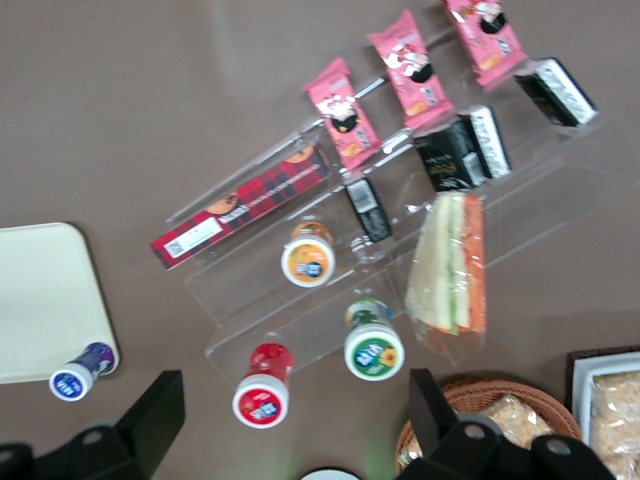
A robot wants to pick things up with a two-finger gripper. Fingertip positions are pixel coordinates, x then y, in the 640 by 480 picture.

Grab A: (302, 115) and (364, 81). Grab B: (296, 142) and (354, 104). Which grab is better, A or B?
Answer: A

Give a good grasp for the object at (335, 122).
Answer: [[303, 102], [365, 104]]

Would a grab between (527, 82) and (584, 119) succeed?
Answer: No

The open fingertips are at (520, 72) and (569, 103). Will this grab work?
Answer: No

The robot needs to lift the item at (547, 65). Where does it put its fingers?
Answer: [[510, 97], [587, 85]]

